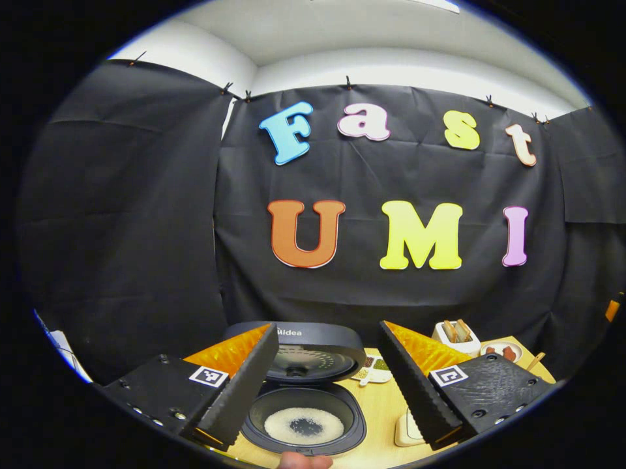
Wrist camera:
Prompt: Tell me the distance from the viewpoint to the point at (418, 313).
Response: 66.8 centimetres

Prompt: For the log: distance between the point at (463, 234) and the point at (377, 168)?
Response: 45.7 centimetres

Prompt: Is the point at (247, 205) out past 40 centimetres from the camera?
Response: yes

